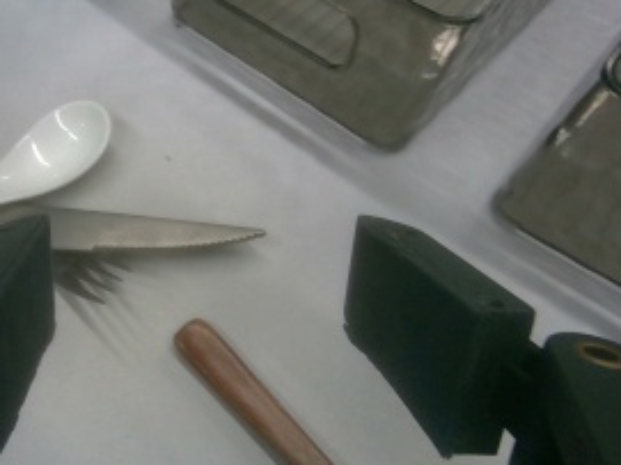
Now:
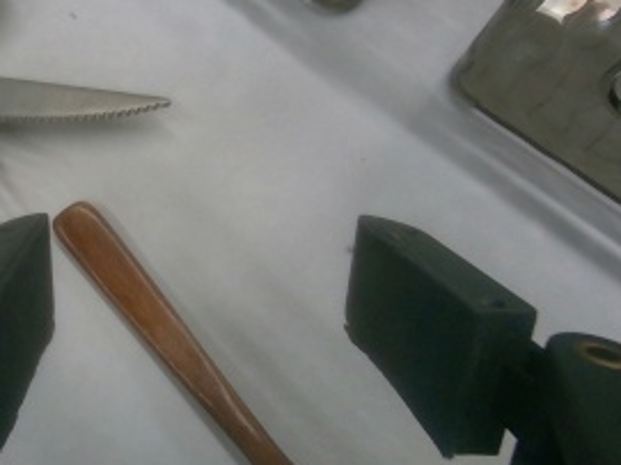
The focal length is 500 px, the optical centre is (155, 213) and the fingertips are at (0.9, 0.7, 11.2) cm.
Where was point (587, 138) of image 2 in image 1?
[619, 254]
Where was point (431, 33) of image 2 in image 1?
[471, 167]
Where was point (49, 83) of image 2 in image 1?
[159, 218]
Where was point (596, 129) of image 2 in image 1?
out of view
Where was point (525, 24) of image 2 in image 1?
[551, 160]
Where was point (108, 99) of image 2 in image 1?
[214, 231]
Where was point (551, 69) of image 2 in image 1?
[578, 196]
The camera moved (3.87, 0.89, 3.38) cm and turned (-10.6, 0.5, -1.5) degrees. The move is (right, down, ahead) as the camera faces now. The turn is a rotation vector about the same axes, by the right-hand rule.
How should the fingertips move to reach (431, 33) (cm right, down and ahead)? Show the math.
Same point in image 1: (471, 167)
Lens distortion: small
With the camera's turn undone = (471, 167) rotated by (10.6, -0.5, 1.5) degrees = (478, 80)
Disparity in x = 478 - 431 = 47 px
Pixels from centre = 478 - 155 = 323 px
Depth = (focal length · move right - pixels from centre · move ahead) / disparity = (500 · 3.87 - 323 · 3.38) / 47 = (1935 - 1091.74) / 47 = 843.26 / 47 = 17.9 cm
Right of the camera = (x - centre x) · depth / focal length = (431 - 155) · 17.9 / 500 = 9.9 cm
Down from the camera = (y - centre y) · depth / focal length = (33 - 213) · 17.9 / 500 = -6.4 cm
Offset = (right, down, depth) - fingertips = (9.9, -6.4, 17.9) - (0.9, 0.7, 11.2) = (9.0, -7.1, 6.7) cm
If I closed now, would that point be between the fingertips? no
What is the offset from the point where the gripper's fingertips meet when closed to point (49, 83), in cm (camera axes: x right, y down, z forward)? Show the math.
Same point in image 1: (159, 218)
Lens distortion: small
With the camera's turn undone = (159, 218) rotated by (10.6, -0.5, 1.5) degrees = (156, 125)
Disparity in x = 156 - 49 = 107 px
Pixels from centre = 156 - 155 = 1 px
Depth = (focal length · move right - pixels from centre · move ahead) / disparity = (500 · 3.87 - 1 · 3.38) / 107 = (1935 - 3.38) / 107 = 1931.62 / 107 = 18.1 cm
Right of the camera = (x - centre x) · depth / focal length = (49 - 155) · 18.1 / 500 = -3.8 cm
Down from the camera = (y - centre y) · depth / focal length = (83 - 213) · 18.1 / 500 = -4.7 cm
Offset = (right, down, depth) - fingertips = (-3.8, -4.7, 18.1) - (0.9, 0.7, 11.2) = (-4.7, -5.4, 6.9) cm
If I closed now, would that point be between the fingertips? no
